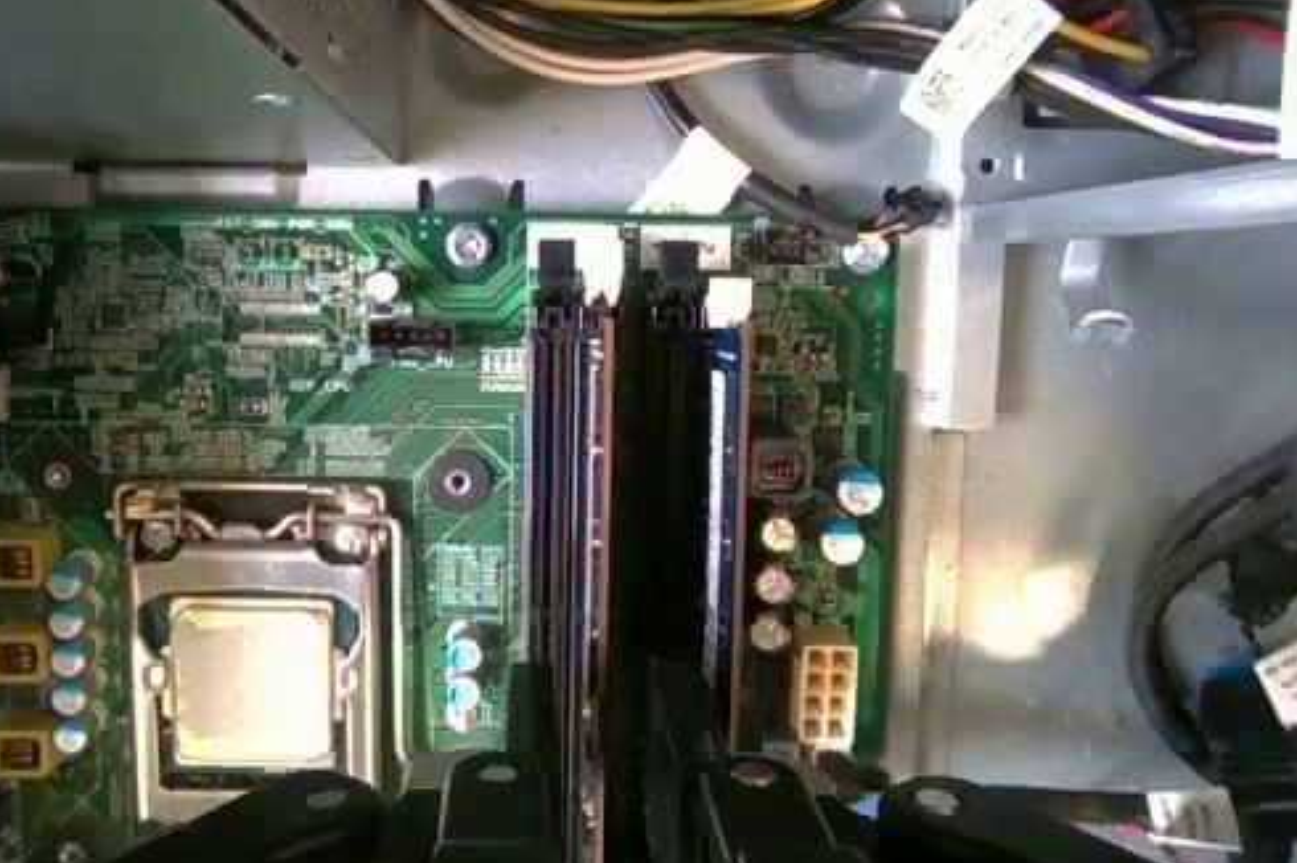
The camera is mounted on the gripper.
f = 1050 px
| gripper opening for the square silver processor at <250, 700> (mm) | 30 |
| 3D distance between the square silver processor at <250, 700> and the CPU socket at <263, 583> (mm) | 23 |
